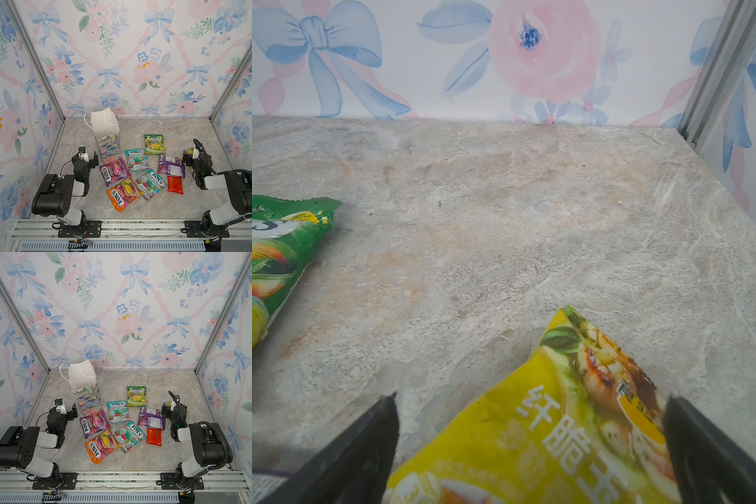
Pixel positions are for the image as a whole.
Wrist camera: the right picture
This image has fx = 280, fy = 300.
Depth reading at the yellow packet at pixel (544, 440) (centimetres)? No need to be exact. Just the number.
12

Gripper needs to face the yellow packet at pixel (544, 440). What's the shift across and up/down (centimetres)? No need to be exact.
right: 1, then down: 3

